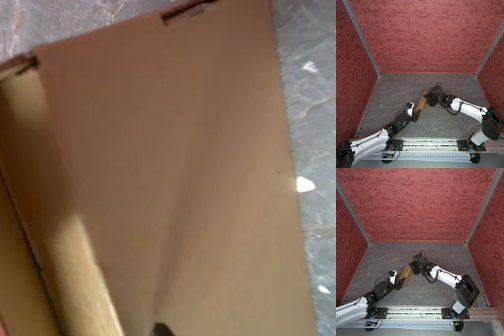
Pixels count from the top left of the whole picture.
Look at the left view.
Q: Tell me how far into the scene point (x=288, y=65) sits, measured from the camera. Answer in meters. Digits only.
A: 0.185
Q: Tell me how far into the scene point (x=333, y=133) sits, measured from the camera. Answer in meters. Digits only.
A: 0.189
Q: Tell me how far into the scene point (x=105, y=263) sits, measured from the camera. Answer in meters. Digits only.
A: 0.086
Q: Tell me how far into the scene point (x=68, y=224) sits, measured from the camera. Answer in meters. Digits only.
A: 0.081
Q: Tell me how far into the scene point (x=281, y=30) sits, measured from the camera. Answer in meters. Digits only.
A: 0.179
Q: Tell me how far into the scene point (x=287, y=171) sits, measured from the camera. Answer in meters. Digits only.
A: 0.198
